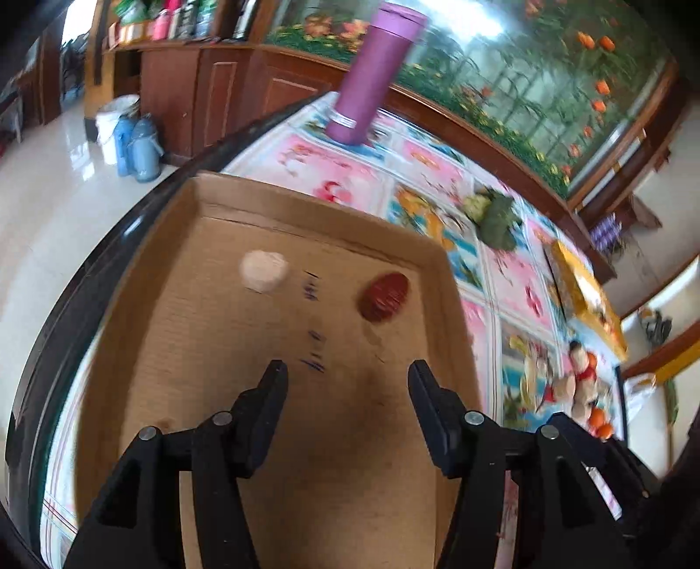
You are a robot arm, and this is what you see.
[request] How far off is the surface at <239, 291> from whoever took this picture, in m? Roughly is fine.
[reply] The depth is 0.16 metres.
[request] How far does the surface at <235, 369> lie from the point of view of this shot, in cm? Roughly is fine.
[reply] About 13 centimetres.
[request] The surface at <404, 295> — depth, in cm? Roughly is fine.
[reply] About 18 centimetres from the camera.
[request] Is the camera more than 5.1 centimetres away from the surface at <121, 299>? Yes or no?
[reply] Yes.
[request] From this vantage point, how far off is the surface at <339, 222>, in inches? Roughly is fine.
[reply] It's roughly 8 inches from the lens.
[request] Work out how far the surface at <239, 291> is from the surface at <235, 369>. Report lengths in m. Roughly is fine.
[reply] approx 0.05 metres
